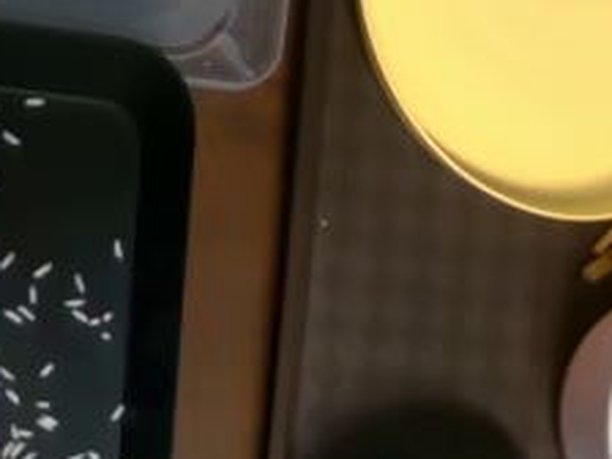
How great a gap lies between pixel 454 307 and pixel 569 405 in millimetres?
60

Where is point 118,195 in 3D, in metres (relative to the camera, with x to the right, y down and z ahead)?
(-0.068, -0.012, 0.318)

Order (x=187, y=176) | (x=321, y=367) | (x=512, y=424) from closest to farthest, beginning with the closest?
1. (x=187, y=176)
2. (x=321, y=367)
3. (x=512, y=424)

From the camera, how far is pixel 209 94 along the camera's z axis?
33.6cm

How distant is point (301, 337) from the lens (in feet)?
1.107

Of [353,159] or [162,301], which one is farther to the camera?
[353,159]

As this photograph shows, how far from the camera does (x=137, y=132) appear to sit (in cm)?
32.3

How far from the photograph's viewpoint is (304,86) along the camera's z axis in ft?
1.144

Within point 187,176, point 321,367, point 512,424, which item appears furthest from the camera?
point 512,424

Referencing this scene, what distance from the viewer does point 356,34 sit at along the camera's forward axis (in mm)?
360

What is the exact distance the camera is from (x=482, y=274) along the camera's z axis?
0.370 m

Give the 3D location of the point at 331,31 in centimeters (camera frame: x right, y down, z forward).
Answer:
(0.8, -7.5, 35.6)

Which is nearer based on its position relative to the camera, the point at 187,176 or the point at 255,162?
the point at 187,176

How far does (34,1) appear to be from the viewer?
0.907ft

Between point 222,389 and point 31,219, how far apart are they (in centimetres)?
9.3

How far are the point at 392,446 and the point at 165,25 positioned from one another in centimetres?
17.8

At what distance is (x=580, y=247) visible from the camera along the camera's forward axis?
38.8 centimetres

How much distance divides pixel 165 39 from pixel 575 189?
0.587ft

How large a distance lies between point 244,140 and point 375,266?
0.070 m

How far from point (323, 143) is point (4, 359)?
14.5 centimetres

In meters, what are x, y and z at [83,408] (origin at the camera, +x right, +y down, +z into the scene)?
(-0.079, 0.063, 0.304)

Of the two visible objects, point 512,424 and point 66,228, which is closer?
point 66,228

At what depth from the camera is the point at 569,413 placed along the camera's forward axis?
36.2 cm
